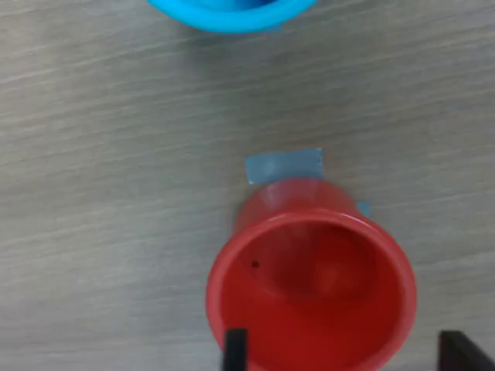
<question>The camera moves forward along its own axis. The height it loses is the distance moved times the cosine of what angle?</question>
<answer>About 19 deg.</answer>
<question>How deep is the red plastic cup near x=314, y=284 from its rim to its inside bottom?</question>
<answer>About 6.7 cm.</answer>
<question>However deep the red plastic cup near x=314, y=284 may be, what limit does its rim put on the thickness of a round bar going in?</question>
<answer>About 8.4 cm.</answer>
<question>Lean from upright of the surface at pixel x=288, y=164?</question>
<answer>About 89 deg.</answer>
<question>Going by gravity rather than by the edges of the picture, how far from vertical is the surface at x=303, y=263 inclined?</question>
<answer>About 87 deg.</answer>
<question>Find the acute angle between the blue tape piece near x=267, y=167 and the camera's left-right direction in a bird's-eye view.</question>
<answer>About 6 deg.</answer>
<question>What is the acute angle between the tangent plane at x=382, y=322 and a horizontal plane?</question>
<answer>About 85 deg.</answer>
